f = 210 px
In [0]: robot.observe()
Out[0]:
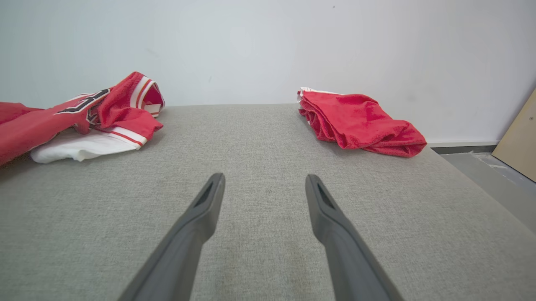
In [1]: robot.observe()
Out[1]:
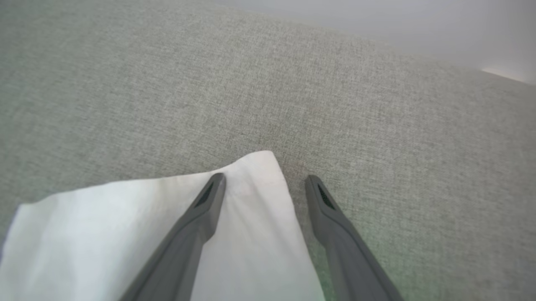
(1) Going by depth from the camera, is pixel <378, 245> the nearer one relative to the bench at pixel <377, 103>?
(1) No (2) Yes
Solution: 2
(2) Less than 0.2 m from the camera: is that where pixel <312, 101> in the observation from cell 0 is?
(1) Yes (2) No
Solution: 2
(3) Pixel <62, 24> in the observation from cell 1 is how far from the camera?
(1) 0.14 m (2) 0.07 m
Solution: 1
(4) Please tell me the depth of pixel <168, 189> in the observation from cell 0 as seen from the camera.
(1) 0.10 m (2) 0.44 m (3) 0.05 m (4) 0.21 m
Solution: 4
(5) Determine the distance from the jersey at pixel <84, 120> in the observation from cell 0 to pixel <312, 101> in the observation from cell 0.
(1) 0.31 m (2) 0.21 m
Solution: 1
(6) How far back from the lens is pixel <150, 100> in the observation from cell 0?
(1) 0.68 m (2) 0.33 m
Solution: 2
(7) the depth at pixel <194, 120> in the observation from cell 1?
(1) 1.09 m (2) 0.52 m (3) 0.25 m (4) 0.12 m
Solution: 4
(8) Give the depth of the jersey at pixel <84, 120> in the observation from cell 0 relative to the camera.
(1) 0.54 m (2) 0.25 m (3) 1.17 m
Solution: 2
